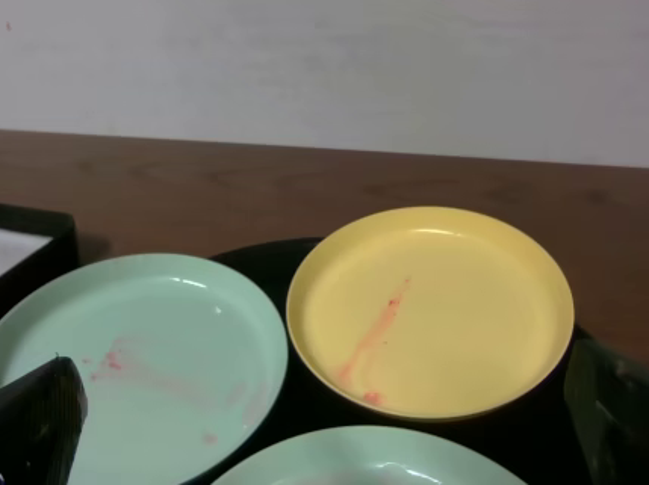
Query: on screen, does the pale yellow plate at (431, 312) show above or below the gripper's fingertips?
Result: Above
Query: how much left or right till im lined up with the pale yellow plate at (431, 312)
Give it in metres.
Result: Right: 0.081 meters
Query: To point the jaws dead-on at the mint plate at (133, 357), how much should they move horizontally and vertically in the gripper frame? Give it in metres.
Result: Left: 0.116 meters and down: 0.148 meters
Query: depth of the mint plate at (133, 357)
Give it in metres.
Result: About 0.319 meters
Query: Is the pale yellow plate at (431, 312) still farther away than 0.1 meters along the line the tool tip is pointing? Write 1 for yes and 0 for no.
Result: 1
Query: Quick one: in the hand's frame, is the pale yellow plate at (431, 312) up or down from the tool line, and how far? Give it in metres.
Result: Down: 0.129 meters
